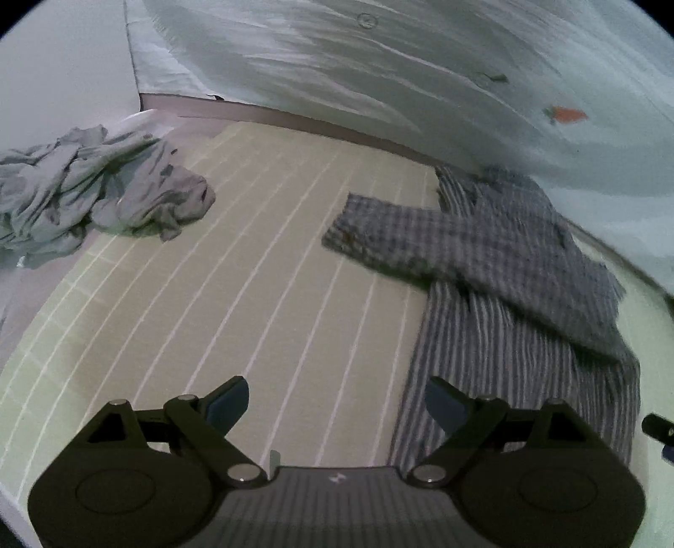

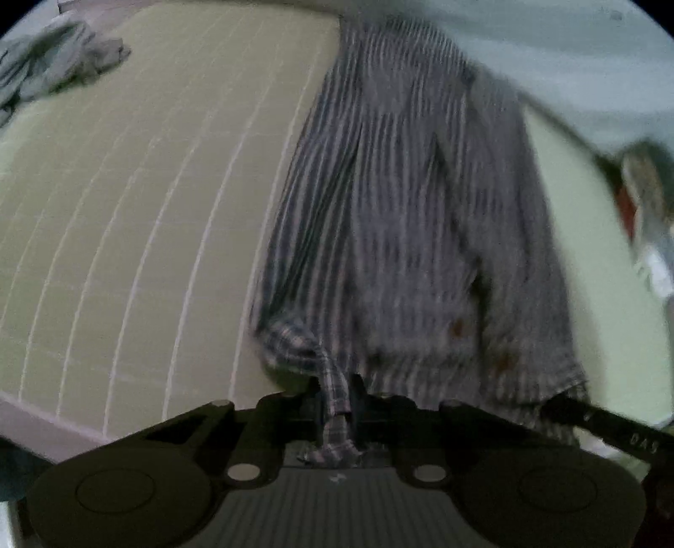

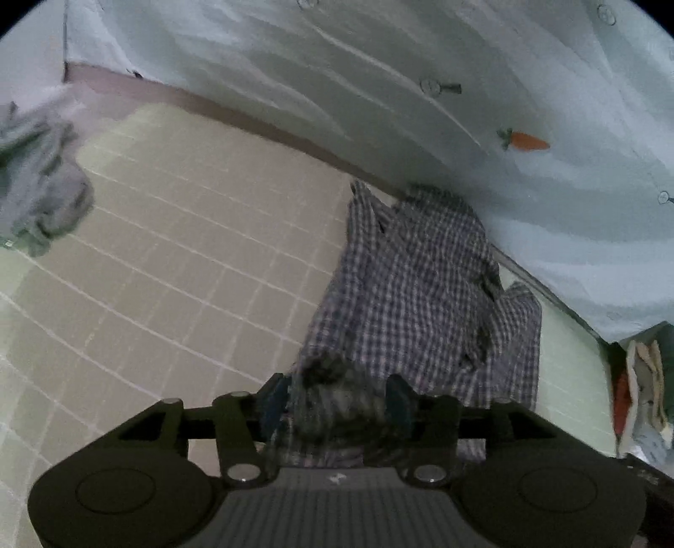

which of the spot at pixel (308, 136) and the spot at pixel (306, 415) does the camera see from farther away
the spot at pixel (308, 136)

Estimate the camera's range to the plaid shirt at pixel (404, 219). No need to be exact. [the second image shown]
23 cm

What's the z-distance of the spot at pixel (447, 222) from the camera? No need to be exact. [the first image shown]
34 cm

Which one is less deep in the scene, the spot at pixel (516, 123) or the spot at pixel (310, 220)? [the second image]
the spot at pixel (310, 220)

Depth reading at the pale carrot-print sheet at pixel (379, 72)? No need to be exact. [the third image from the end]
39 cm

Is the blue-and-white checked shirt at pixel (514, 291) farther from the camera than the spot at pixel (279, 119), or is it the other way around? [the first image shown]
the spot at pixel (279, 119)

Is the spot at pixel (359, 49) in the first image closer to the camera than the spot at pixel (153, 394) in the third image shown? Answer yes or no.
no

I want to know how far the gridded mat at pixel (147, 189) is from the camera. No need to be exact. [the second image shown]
20 cm

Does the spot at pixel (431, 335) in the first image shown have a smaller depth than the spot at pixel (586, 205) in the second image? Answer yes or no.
yes

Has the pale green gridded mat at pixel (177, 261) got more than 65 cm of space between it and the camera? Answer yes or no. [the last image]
no

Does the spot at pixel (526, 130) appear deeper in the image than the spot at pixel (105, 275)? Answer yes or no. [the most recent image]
yes

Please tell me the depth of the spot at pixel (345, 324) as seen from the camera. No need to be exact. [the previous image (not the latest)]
20 cm

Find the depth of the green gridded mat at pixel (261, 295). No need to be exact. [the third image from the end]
29 cm

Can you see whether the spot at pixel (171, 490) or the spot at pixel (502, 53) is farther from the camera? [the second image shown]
the spot at pixel (502, 53)

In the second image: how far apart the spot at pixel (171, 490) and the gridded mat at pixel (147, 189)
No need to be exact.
23 cm

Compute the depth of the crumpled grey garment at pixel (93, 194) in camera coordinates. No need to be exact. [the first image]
29 cm

